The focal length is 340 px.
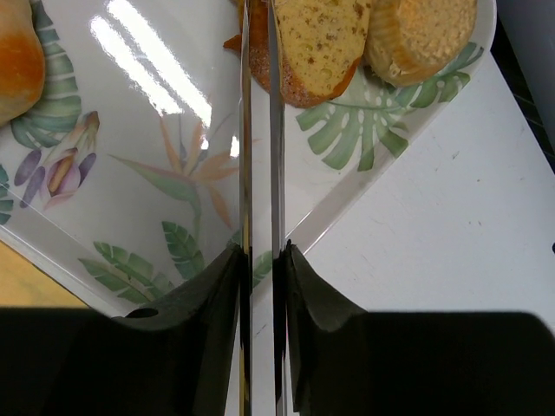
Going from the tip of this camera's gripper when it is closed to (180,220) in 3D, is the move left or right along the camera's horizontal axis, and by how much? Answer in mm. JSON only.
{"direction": "left", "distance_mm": 51}

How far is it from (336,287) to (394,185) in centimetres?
8.4

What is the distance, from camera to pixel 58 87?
17.2 cm

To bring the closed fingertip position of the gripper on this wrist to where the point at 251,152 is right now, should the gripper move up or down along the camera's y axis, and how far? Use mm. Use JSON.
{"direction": "up", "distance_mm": 53}

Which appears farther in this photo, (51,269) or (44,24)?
(51,269)

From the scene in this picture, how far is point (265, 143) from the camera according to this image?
20.5 cm

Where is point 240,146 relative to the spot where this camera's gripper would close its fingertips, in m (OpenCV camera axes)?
(-0.016, -0.056, 0.052)

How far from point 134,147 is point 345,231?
0.145 metres

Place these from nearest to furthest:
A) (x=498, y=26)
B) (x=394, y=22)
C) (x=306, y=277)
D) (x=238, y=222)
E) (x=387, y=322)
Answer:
(x=387, y=322) < (x=306, y=277) < (x=394, y=22) < (x=238, y=222) < (x=498, y=26)

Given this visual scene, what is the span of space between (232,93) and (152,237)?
96 mm

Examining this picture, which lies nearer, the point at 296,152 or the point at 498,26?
the point at 296,152

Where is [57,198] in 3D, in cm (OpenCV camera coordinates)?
(-11.9, -0.8, 18.2)

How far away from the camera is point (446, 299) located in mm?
276

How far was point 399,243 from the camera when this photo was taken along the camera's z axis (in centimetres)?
25.3

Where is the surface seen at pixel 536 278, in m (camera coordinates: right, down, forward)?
(0.231, 0.058, 0.299)

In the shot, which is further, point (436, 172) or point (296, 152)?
point (436, 172)

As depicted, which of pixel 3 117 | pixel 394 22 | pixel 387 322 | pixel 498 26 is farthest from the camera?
pixel 498 26

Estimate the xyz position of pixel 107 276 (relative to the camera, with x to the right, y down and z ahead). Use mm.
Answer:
(-99, 37, 196)

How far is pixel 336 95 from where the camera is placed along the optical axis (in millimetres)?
193

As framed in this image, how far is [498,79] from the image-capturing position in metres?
0.249

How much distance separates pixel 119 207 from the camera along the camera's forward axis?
0.627 feet

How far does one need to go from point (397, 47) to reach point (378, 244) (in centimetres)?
13.1

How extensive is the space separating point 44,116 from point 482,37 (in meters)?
0.269

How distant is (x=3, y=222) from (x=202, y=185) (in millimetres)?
105

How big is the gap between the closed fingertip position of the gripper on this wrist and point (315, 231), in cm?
7.4

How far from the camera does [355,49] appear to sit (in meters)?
0.183

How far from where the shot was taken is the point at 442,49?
18.8cm
